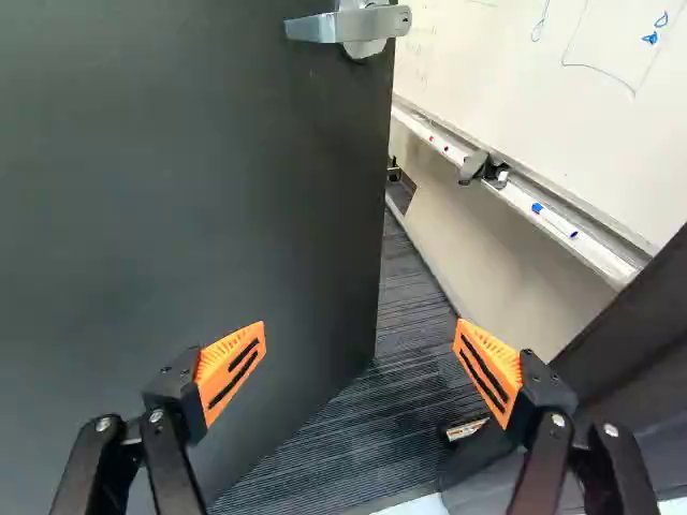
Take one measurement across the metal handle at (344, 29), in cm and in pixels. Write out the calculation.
True size ≈ 13.9 cm
Edges: (286, 29), (409, 29)
Size in pixels = 409 - 286 = 123 px
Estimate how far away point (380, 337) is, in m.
1.112
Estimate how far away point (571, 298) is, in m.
0.681
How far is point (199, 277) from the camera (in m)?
0.349
